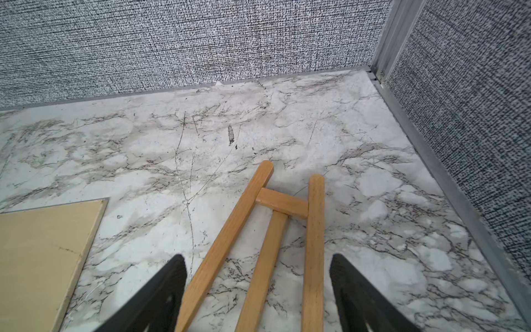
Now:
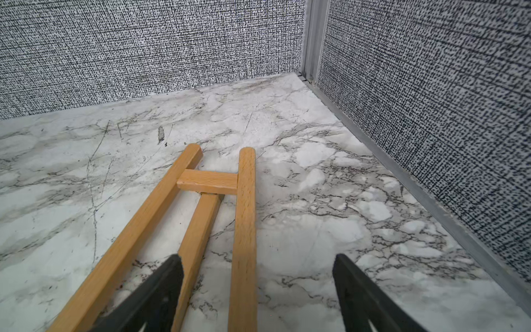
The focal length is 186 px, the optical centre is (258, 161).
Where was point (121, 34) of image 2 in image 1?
[196, 24]
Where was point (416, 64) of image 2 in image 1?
[529, 106]
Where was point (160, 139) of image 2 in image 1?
[231, 140]
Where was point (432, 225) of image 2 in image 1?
[494, 289]
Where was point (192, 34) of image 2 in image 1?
[262, 24]
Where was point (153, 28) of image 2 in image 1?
[226, 18]
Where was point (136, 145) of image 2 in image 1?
[211, 143]
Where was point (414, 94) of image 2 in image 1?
[516, 137]
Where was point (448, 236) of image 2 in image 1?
[510, 304]
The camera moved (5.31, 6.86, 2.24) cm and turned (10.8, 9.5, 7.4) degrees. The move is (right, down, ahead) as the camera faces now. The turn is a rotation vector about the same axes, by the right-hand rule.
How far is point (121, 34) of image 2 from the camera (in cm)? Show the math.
Match in image 1: (196, 24)
Lens distortion: small, but non-square pixels can throw off triangulation
Depth by eye ≈ 36.0 cm
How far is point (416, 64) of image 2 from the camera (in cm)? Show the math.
Match in image 1: (529, 106)
Lens distortion: small, but non-square pixels can throw off triangulation
Depth by eye ≈ 24.2 cm
